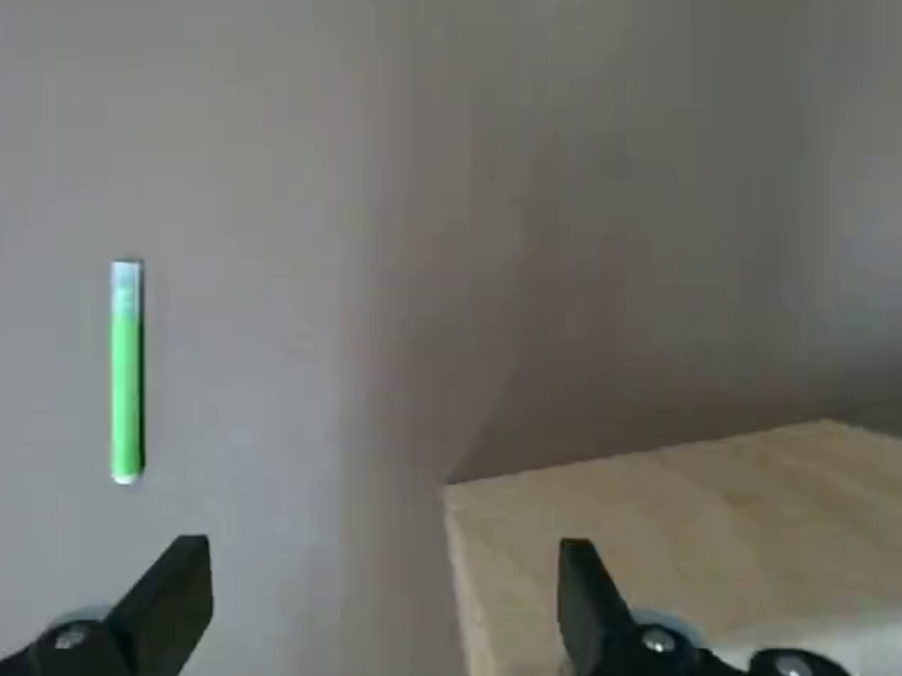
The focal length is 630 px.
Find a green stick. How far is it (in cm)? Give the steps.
Position in the image: (127, 372)
Edge pixels: (126, 261), (126, 483)
Apparent size = 483 − 261 = 222 px
Physical size ≈ 13.1 cm
Distance = focal length × physical size / apparent size = 630 × 13.1 / 222 = 37.2 cm
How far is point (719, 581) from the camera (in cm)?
23.7
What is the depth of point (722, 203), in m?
0.38
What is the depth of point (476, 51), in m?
0.36
